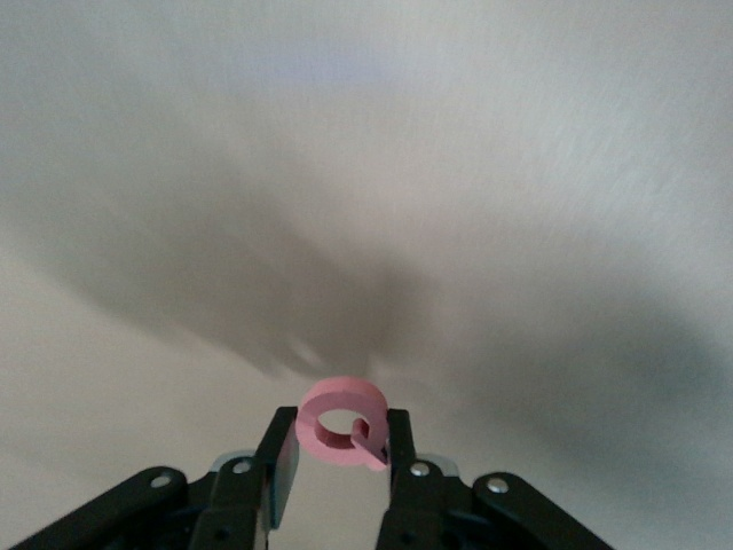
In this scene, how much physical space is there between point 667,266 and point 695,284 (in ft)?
0.044

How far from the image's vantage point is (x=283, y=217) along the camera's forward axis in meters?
0.167

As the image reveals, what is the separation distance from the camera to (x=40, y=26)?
0.149 metres

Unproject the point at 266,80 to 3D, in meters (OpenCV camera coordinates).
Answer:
(-0.035, -0.067, 0.148)

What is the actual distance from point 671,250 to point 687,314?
28 millimetres

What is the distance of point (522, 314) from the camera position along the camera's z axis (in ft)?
0.570

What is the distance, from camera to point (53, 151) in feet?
0.543

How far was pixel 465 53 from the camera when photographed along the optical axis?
0.458ft

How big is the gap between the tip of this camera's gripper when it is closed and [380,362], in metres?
0.039

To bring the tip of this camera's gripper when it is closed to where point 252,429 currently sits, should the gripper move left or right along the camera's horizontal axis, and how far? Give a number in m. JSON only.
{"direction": "left", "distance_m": 0.046}

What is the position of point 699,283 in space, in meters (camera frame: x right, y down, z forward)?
(0.121, 0.001, 0.161)

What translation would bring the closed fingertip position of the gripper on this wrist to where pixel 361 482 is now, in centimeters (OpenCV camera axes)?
(0.6, 3.7, 5.3)

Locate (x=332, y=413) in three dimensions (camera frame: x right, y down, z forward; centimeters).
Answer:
(-1.7, 6.0, 20.2)

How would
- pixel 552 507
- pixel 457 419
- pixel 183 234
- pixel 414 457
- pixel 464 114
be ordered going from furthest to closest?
pixel 457 419
pixel 183 234
pixel 464 114
pixel 414 457
pixel 552 507

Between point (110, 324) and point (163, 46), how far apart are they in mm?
118

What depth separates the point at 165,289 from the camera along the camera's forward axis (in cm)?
18.5

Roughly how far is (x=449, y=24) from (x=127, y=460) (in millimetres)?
246

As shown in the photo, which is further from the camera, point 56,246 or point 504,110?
point 56,246

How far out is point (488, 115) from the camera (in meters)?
0.146

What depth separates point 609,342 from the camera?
174 mm

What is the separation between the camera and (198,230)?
173mm

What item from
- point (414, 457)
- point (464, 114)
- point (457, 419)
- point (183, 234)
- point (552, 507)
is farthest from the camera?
point (457, 419)

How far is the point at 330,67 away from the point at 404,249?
0.222 ft

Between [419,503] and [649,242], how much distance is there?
0.406 ft

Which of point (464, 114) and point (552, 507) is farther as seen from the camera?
point (464, 114)

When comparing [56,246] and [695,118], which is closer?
[695,118]

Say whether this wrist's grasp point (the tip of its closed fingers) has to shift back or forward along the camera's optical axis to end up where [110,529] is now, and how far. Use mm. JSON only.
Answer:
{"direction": "back", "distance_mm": 72}
